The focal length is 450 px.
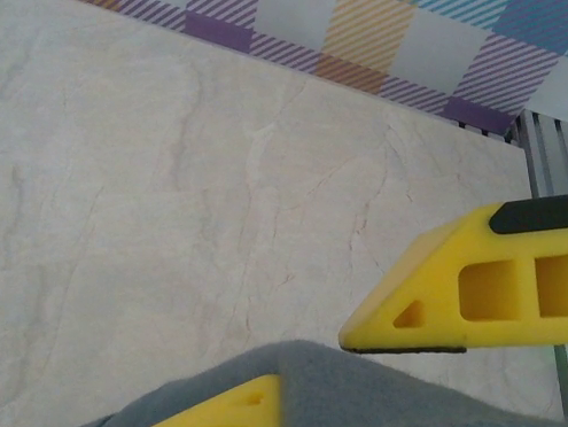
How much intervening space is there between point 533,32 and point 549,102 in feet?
0.315

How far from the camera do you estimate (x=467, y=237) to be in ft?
0.270

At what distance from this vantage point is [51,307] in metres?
0.294

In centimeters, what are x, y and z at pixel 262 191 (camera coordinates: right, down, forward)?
(-1.9, -1.9, 39.2)

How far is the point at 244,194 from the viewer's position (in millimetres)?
387

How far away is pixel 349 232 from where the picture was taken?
0.385 metres

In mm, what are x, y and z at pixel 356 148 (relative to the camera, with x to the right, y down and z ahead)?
(72, -64, 452)

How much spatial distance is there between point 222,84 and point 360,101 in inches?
5.99

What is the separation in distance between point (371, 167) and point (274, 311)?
0.614ft

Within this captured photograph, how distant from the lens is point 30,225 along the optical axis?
32.6 cm

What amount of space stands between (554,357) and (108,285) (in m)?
0.348

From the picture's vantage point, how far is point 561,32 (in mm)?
488

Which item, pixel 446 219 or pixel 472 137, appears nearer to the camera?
pixel 446 219

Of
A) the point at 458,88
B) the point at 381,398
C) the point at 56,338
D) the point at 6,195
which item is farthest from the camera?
the point at 458,88

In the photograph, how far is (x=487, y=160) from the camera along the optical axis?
485mm

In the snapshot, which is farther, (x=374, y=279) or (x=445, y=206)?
(x=445, y=206)

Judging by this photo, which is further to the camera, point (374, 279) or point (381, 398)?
point (374, 279)

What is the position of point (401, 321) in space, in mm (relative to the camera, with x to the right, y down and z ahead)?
(22, 21, 86)

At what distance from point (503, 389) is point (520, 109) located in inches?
14.80

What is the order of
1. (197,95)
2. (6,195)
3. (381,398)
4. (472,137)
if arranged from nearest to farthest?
(381,398) → (6,195) → (197,95) → (472,137)

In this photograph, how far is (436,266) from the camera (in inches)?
3.28

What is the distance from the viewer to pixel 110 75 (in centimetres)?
44.1

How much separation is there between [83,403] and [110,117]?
249mm
